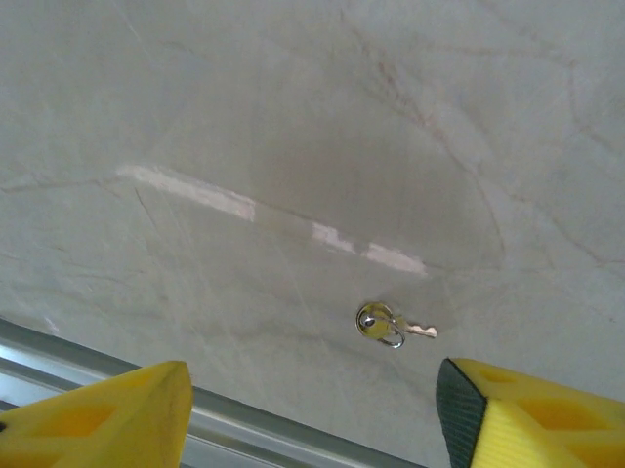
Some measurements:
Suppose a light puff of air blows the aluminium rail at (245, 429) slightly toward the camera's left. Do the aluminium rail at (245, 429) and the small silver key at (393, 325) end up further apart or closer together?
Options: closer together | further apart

further apart

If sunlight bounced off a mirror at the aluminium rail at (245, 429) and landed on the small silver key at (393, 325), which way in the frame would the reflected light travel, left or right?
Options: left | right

right

